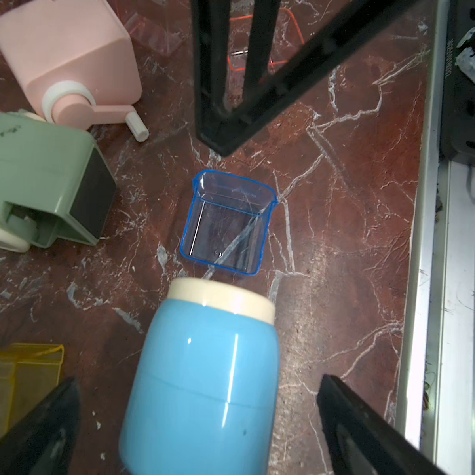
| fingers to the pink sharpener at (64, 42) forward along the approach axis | 6 inches |
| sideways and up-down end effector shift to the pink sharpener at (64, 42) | 3 inches left; 5 inches up |
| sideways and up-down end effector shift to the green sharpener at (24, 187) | 4 inches left; 2 inches up |
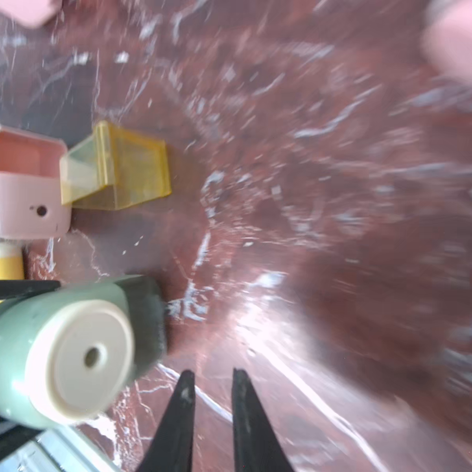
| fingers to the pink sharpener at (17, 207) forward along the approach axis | 5 inches |
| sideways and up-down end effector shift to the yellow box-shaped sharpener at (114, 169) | 2 inches left; 2 inches up |
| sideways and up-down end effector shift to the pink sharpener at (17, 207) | 6 inches left; 1 inch up |
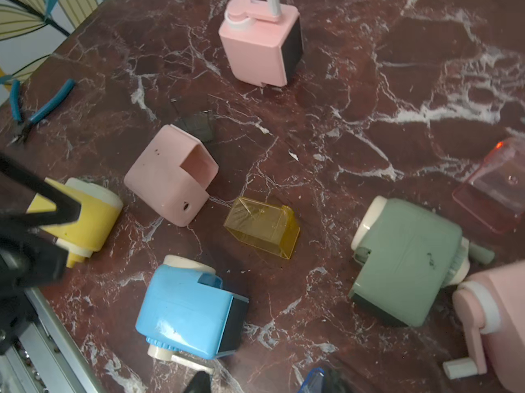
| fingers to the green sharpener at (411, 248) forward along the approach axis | 4 inches |
